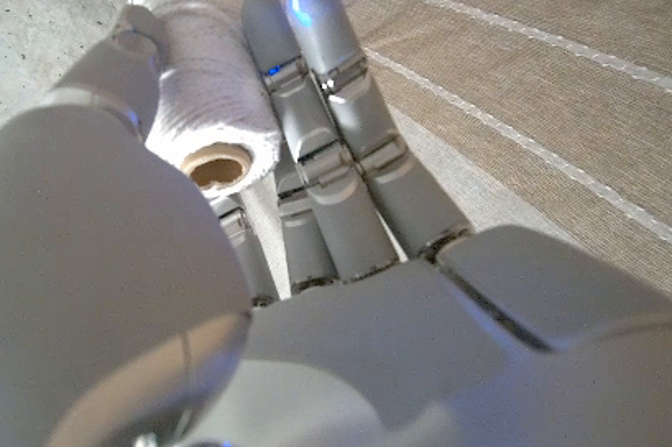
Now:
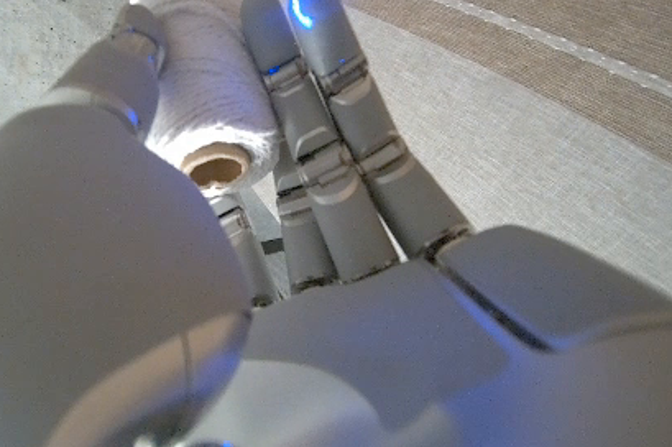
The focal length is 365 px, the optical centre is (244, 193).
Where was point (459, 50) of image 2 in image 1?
[473, 157]
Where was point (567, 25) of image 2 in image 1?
[586, 158]
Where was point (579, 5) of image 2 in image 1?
[600, 141]
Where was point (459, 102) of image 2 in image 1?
[466, 209]
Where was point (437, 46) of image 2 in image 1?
[452, 149]
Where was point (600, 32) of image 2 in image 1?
[620, 172]
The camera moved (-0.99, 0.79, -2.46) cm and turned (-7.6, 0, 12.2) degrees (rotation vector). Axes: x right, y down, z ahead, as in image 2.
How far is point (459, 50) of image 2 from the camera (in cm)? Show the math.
Match in image 1: (473, 157)
Lens distortion: small, but non-square pixels can throw off triangulation
Depth by eye ≈ 52.2 cm
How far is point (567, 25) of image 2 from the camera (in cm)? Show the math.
Match in image 1: (586, 158)
Lens distortion: small, but non-square pixels can throw off triangulation
Depth by eye ≈ 42.6 cm
